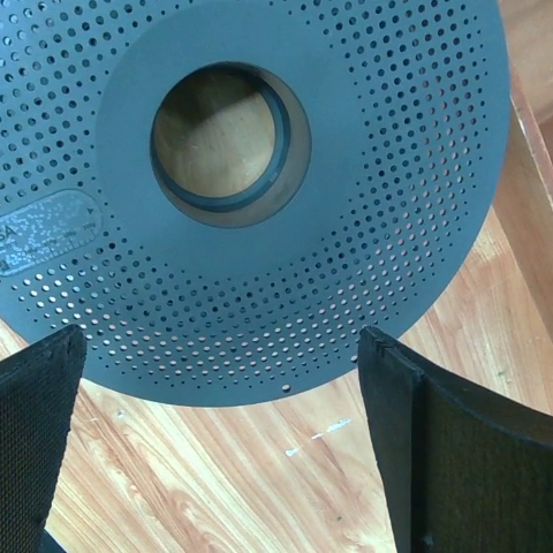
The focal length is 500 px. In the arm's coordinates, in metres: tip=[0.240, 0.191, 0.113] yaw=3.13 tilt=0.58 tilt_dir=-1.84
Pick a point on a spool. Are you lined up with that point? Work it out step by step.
Spool: pixel (211, 166)
Spot straight below the gripper: (210, 299)
Gap right in the picture ≈ 0.008 m
Gap up in the picture ≈ 0.041 m
Picture right, in the arm's axes = (cos(yaw), sin(yaw)) = (cos(3.13), sin(3.13)) = (-1.000, 0.012)
Picture up, in the arm's axes = (-sin(yaw), cos(yaw)) = (-0.012, -1.000)
Move = gap right × picture right + gap up × picture up = 0.008 × (-1.000, 0.012) + 0.041 × (-0.012, -1.000) = (-0.008, -0.041) m
Target = tip + move = (0.240, 0.191) + (-0.008, -0.041) = (0.232, 0.150) m
Distance to move = √((-0.008)² + (-0.041)²) = 0.042 m
Lined up (within 0.02 m)? 0.042 ≥ 0.02, so no
